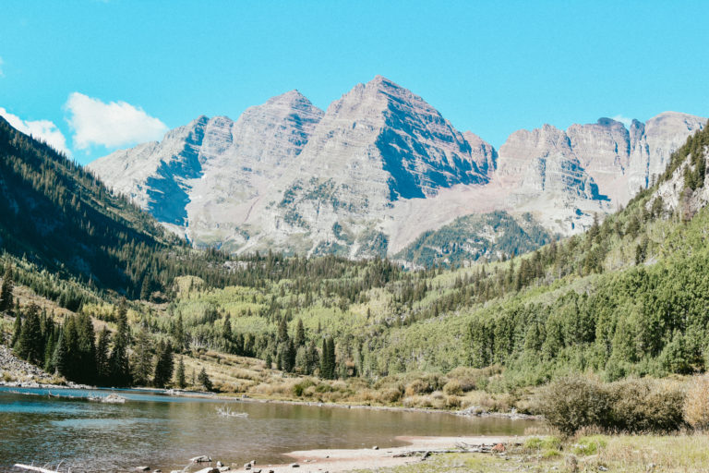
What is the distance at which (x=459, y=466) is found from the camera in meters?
43.4

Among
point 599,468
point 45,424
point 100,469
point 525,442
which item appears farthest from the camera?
point 45,424

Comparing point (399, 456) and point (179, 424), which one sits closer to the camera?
point (399, 456)

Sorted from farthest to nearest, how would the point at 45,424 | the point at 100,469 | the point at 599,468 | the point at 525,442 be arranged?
the point at 45,424, the point at 525,442, the point at 100,469, the point at 599,468

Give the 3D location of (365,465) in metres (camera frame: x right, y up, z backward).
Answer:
(0.91, -19.56, -45.69)

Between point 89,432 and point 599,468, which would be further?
point 89,432

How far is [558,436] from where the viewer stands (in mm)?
51062

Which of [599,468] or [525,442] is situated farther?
[525,442]

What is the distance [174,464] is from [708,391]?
45.8 meters

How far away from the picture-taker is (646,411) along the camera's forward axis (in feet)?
165

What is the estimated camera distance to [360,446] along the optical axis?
6016 centimetres

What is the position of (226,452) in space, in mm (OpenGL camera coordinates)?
(-12262, -20673, -51188)

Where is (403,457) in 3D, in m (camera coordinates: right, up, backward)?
(4.60, -20.61, -49.75)

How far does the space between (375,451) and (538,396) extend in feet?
58.2

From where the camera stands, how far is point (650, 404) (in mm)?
50812

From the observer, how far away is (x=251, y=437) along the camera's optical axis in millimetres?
63000

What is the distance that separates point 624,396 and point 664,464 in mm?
21052

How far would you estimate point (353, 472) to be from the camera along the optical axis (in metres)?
41.1

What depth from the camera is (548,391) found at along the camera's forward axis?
51594 millimetres

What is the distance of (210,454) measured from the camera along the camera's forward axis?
4928cm

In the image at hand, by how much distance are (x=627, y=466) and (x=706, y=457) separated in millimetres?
4873

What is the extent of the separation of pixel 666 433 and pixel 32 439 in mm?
59494

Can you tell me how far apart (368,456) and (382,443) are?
11966 millimetres
